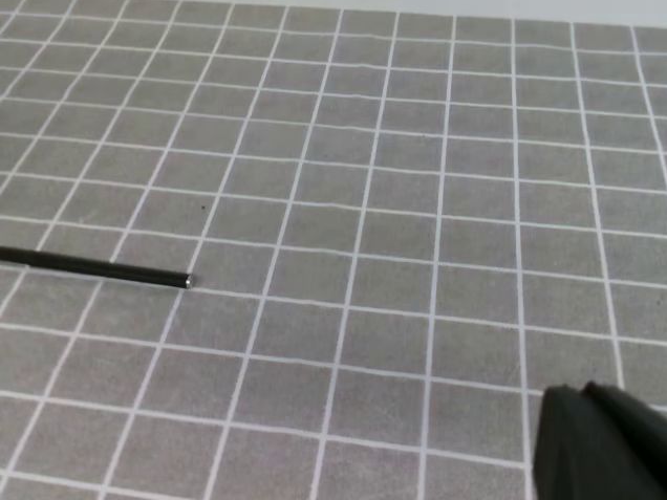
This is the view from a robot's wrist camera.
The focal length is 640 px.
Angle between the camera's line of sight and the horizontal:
49°
